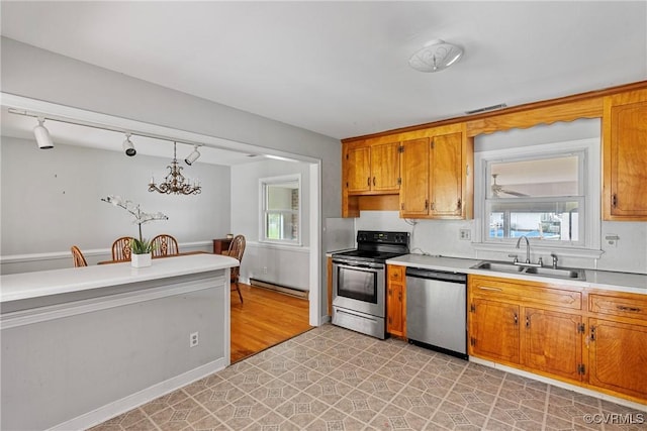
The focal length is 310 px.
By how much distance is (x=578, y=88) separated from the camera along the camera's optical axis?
253 centimetres

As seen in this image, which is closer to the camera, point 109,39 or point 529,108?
point 109,39

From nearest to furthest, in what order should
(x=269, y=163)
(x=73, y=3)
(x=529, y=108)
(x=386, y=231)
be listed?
(x=73, y=3) < (x=529, y=108) < (x=386, y=231) < (x=269, y=163)

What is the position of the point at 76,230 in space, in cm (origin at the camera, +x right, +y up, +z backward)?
(-395, -24, -489)

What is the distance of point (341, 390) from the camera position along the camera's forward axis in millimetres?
2566

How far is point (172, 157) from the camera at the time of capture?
5.99 metres

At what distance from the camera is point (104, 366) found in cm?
223

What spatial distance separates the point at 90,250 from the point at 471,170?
5.79m

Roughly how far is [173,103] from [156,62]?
0.48 metres

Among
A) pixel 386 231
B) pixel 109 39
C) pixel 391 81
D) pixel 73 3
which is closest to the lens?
pixel 73 3

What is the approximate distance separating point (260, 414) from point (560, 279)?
2631 mm

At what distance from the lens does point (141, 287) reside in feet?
7.97

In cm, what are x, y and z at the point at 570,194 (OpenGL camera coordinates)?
(244, 21, -302)

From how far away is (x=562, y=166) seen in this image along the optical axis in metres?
3.06

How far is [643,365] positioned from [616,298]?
0.49 metres

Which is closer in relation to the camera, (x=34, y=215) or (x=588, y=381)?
(x=588, y=381)

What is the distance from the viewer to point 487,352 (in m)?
2.92

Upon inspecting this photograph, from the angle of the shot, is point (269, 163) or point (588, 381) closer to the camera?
point (588, 381)

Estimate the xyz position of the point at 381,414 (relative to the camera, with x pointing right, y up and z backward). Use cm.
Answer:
(43, -147, -226)

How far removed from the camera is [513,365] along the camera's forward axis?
2.79 meters

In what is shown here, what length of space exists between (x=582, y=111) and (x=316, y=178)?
275 centimetres

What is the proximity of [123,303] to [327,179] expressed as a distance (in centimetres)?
267

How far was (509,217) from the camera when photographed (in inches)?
133
